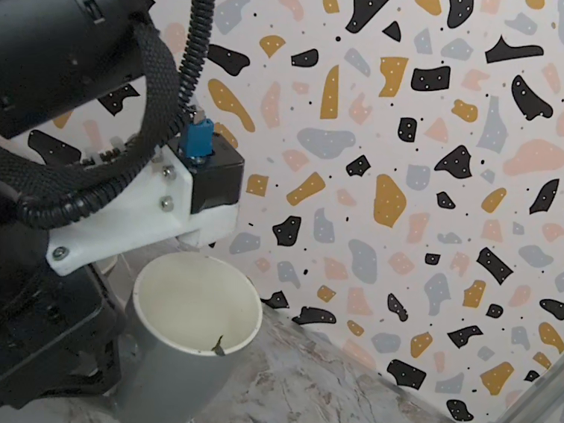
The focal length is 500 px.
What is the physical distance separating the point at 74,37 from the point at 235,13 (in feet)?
1.297

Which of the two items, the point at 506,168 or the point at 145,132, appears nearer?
the point at 145,132

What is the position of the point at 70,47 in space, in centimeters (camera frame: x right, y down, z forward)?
(-6.3, -4.9, 18.0)

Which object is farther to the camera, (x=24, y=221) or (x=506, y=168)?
(x=506, y=168)

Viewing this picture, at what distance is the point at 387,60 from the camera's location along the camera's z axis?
53.3 centimetres

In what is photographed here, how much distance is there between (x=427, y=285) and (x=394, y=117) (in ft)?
0.694

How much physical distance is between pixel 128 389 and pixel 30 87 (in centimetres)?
21.5

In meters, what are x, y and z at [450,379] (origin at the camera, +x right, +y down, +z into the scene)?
(0.239, 0.221, 0.676)

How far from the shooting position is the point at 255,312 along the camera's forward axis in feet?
1.158

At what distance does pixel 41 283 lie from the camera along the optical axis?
23.5 cm

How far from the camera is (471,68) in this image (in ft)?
1.698

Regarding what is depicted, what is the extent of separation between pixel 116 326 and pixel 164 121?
92 mm

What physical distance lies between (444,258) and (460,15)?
0.903 ft

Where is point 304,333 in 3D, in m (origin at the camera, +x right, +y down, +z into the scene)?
(0.036, 0.144, 0.651)

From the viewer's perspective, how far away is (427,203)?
23.09 inches

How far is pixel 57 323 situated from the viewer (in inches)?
8.90

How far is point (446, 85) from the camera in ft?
1.738

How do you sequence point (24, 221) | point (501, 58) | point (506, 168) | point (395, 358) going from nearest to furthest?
1. point (24, 221)
2. point (501, 58)
3. point (506, 168)
4. point (395, 358)

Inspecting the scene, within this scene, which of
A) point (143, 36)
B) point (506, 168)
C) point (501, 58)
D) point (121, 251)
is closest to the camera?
point (143, 36)

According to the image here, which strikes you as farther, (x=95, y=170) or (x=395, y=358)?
(x=395, y=358)

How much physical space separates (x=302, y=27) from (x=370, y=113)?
4.38 inches

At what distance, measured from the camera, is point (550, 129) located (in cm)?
52.2

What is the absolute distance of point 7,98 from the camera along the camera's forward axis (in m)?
0.181
